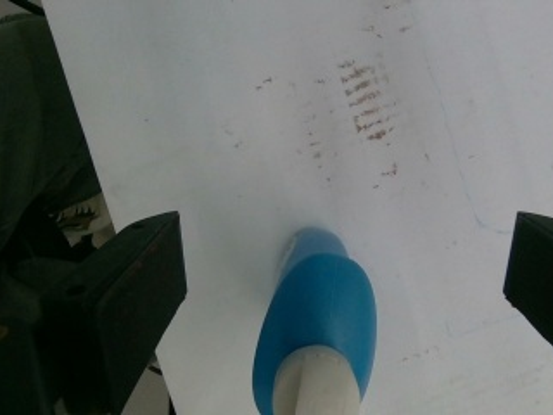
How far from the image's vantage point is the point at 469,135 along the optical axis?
12.38 inches

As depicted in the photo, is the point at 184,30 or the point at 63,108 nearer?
the point at 184,30

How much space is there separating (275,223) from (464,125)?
0.609ft

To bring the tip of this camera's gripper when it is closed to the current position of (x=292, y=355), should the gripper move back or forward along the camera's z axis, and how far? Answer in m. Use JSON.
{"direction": "forward", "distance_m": 0.034}

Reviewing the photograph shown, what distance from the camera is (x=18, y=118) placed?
0.422 metres

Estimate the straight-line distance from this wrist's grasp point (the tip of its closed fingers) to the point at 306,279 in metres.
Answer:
0.062

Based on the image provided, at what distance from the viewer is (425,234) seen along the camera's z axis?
319mm

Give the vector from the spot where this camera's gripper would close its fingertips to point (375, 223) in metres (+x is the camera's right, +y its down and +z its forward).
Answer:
(0.068, 0.008, 0.210)

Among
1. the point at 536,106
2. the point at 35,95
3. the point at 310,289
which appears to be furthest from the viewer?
the point at 35,95

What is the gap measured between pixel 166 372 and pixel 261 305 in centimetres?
10.2

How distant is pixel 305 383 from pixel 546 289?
86mm

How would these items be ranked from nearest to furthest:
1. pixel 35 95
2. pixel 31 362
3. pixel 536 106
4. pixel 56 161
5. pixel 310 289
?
pixel 31 362, pixel 310 289, pixel 536 106, pixel 35 95, pixel 56 161

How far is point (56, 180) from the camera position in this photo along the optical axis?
20.42 inches

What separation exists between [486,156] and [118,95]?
1.057 feet

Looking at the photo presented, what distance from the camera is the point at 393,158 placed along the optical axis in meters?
0.319

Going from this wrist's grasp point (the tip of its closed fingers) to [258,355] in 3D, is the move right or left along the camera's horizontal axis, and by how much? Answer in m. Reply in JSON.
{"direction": "left", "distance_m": 0.026}

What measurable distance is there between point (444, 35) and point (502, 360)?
0.959ft

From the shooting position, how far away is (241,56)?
1.059 ft

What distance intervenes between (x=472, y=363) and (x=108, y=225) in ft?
2.559

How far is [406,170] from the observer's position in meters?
0.318

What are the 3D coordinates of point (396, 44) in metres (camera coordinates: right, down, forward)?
(0.104, -0.141, 0.315)

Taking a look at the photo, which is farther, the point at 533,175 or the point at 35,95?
the point at 35,95

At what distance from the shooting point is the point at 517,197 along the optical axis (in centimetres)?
31.4

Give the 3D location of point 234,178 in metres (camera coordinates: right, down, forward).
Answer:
(-0.035, -0.024, 0.327)

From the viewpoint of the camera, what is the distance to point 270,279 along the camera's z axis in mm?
328

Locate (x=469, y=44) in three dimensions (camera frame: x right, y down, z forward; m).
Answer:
(0.168, -0.143, 0.312)
